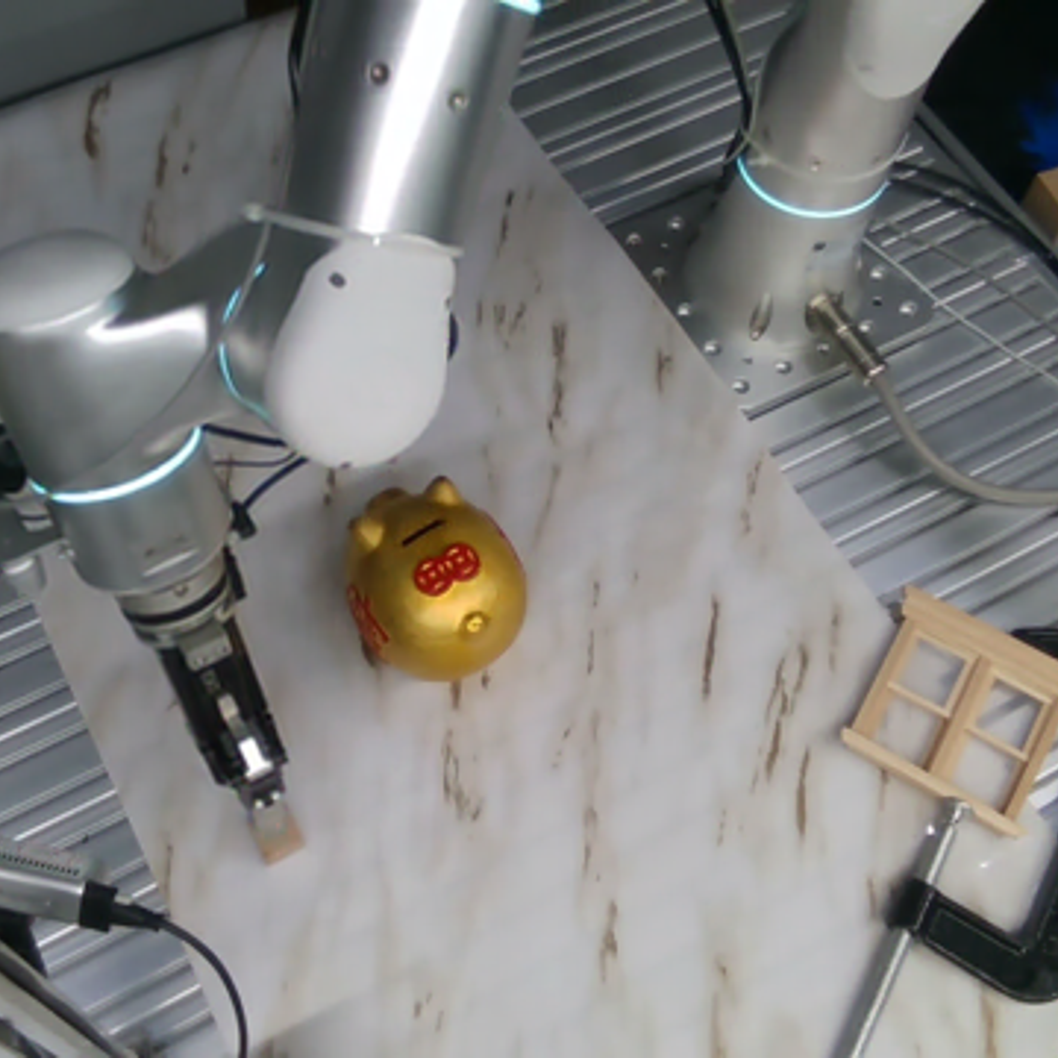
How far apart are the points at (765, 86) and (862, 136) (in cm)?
8.3
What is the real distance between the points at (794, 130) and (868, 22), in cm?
13.0
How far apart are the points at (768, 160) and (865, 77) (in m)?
0.12
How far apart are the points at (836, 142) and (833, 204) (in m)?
0.07
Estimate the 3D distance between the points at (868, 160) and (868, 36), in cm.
13.8
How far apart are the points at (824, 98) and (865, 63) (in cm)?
4.9
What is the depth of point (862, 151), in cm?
101.7
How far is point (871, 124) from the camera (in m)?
0.99
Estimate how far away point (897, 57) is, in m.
0.93
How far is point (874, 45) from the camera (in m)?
0.91
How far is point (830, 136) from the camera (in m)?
1.00
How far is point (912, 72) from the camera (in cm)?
95.5
